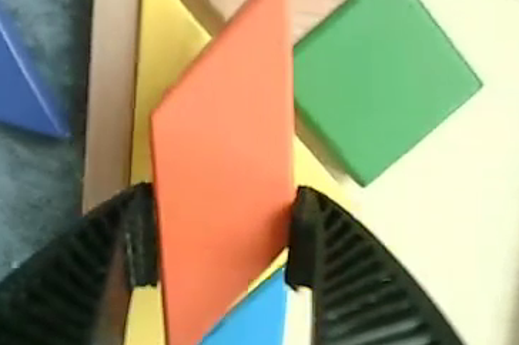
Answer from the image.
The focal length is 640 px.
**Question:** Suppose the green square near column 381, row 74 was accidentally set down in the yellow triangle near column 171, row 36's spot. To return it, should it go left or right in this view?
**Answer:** Right.

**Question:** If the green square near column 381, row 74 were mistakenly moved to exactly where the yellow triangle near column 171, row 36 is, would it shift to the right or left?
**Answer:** Left.

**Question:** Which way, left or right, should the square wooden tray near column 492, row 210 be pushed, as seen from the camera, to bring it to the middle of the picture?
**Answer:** Left.

